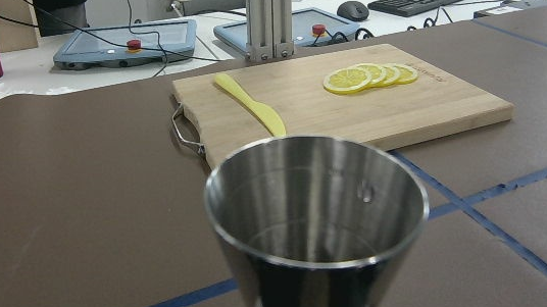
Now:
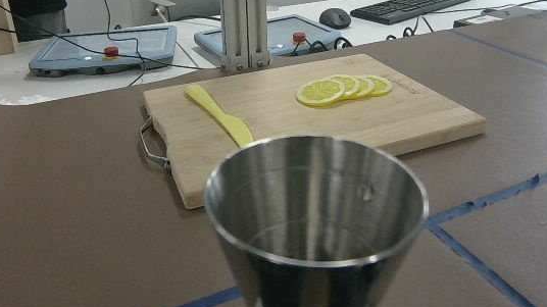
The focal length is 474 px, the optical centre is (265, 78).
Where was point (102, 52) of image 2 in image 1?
[125, 45]
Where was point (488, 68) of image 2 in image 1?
[512, 57]
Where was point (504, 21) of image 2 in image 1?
[525, 12]
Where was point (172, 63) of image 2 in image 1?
[193, 56]
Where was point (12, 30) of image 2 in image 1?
[35, 24]
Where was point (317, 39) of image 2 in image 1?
[338, 30]
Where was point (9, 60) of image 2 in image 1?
[33, 54]
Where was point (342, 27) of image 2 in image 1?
[360, 19]
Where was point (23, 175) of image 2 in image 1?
[62, 160]
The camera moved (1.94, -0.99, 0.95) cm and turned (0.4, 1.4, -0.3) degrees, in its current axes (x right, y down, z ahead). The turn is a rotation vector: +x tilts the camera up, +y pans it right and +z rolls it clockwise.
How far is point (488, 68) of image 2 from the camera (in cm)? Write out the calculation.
In image 1: (512, 57)
Lens distortion: small
Corrected for the turn = (512, 57) rotated by (-0.4, -1.4, 0.3) degrees = (497, 62)
Disparity in x = 497 - 488 = 9 px, too small to triangulate
Estimated depth ~ 68.7 cm
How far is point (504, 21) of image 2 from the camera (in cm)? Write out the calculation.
In image 1: (525, 12)
Lens distortion: small
Corrected for the turn = (525, 12) rotated by (-0.4, -1.4, 0.3) degrees = (510, 18)
Disparity in x = 510 - 504 = 6 px, too small to triangulate
Estimated depth ~ 91.2 cm
